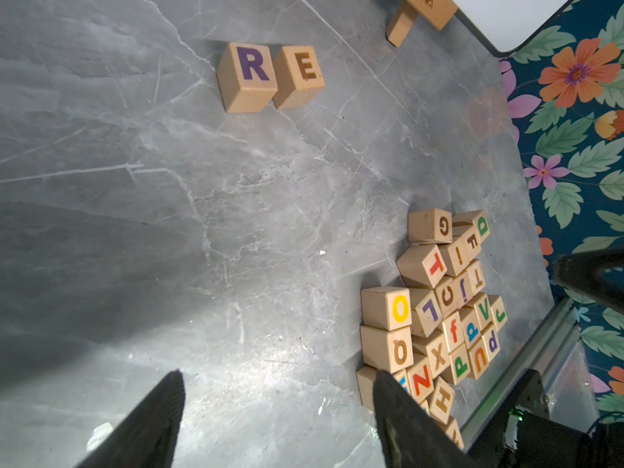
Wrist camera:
How far is the point at (231, 167) from me, looking through this camera?
Roughly 182 mm.
Determine whether the point at (47, 278) is positioned at a distance of less than 230 mm from the camera. Yes or no?
Yes
Which one is more distant from the lens: the point at (188, 249) or the point at (418, 43)?
I'd go with the point at (418, 43).
the depth at the point at (162, 232)?
The depth is 152 mm.
I need to know which of the point at (525, 437) and the point at (191, 370) is farther from the camera.
The point at (525, 437) is deeper.
So how far is the point at (231, 167) from the point at (162, 232)?
Approximately 63 mm.
